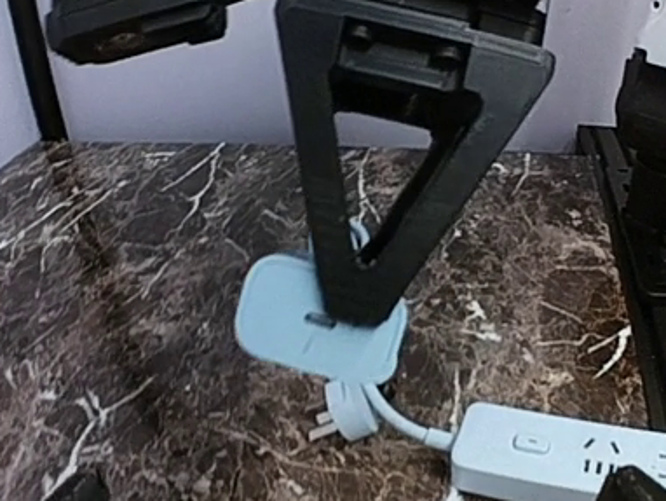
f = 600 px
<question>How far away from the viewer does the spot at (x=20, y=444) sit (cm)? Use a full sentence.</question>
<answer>Seen from the camera, the spot at (x=20, y=444) lies at a depth of 33.3 centimeters.</answer>
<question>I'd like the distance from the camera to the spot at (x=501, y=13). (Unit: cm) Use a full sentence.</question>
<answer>Seen from the camera, the spot at (x=501, y=13) lies at a depth of 13.0 centimeters.</answer>
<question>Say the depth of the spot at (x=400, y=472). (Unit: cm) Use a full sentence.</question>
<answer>The camera sees the spot at (x=400, y=472) at a depth of 30.8 centimeters.</answer>
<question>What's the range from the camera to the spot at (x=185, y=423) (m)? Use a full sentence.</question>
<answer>The spot at (x=185, y=423) has a depth from the camera of 0.347 meters.</answer>
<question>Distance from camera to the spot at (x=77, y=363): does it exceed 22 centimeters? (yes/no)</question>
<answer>Yes.</answer>
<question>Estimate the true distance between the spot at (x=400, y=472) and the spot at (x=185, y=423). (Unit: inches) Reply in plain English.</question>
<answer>Straight-line distance, the spot at (x=400, y=472) to the spot at (x=185, y=423): 5.2 inches.</answer>
